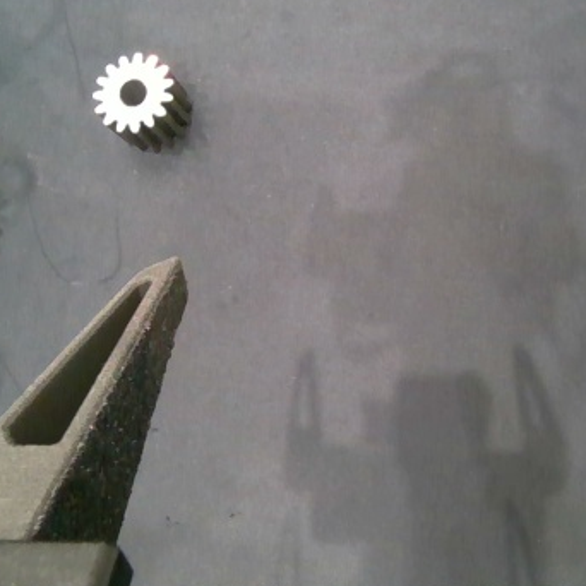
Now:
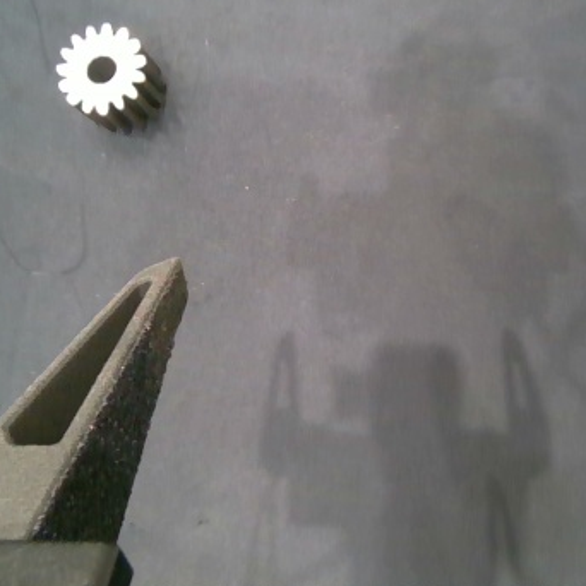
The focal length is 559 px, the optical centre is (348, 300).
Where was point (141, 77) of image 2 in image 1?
[169, 97]
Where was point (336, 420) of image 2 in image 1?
[360, 412]
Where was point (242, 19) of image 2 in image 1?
[260, 42]
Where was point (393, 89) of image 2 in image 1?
[402, 99]
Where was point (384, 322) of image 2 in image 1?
[402, 317]
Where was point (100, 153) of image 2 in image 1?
[132, 170]
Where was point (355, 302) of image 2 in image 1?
[374, 298]
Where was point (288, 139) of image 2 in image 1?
[306, 149]
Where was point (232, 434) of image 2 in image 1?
[260, 428]
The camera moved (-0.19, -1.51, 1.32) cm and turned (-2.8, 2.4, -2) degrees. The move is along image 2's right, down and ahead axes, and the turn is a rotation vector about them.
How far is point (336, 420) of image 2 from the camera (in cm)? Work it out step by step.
Same point in image 1: (360, 412)
Lens distortion: small
Without the rotation = (360, 412) rotated by (2.8, -2.4, 2) degrees = (333, 384)
Parallax in y = 384 - 420 = -36 px
Pixels from centre = 384 - 300 = 84 px
Depth = (focal length * move down - pixels from centre * move ahead) / parallax = (559 * (-1.51) - 84 * 1.32) / (-36) = (-844.09 - 110.88) / (-36) = -954.97 / (-36) = 26.5 cm
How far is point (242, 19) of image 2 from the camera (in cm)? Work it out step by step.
Same point in image 1: (260, 42)
Lens distortion: small
Without the rotation = (260, 42) rotated by (2.8, -2.4, 2) degrees = (243, 3)
Parallax in y = 3 - 19 = -16 px
Pixels from centre = 3 - 300 = -297 px
Depth = (focal length * move down - pixels from centre * move ahead) / parallax = (559 * (-1.51) - (-297) * 1.32) / (-16) = (-844.09 - (-392.04)) / (-16) = -452.05 / (-16) = 28.3 cm
